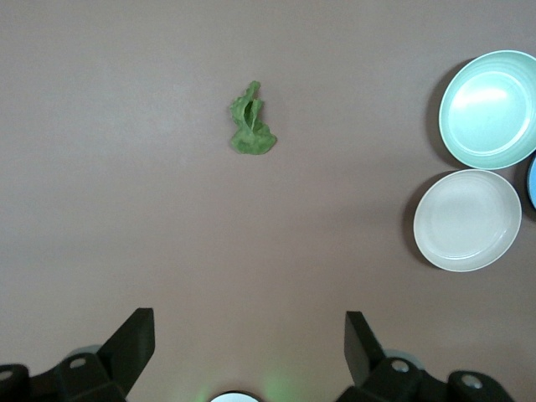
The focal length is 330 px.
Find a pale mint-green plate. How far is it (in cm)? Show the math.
Pixel: (488, 106)
Edge pixels: (487, 54), (487, 169)
Size in pixels = 169 - 54 = 115 px
True size ≈ 19.5 cm
Distance from the camera = focal length * true size / size in pixels = 330 * 19.5 / 115 = 56.0 cm
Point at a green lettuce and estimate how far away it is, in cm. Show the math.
Pixel: (254, 138)
Edge pixels: (240, 97), (258, 154)
Size in pixels = sqrt((258 - 240)^2 + (154 - 97)^2) = 60 px
True size ≈ 10.3 cm
Distance from the camera = focal length * true size / size in pixels = 330 * 10.3 / 60 = 56.7 cm
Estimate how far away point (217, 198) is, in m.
0.62
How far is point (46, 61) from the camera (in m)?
0.57
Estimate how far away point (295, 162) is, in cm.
60.2
